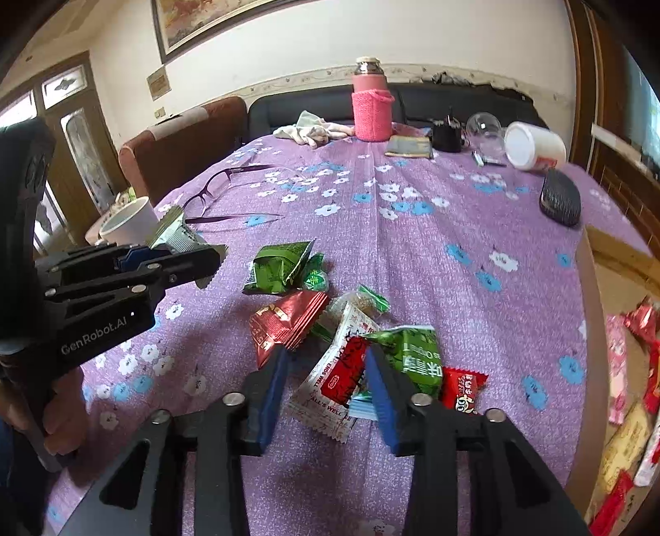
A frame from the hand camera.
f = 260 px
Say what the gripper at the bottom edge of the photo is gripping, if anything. Nothing, its jaws are open
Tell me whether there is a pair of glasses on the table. Yes, there is
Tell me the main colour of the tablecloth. The tablecloth is mainly purple.
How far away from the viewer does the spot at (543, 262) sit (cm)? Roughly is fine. About 18 centimetres.
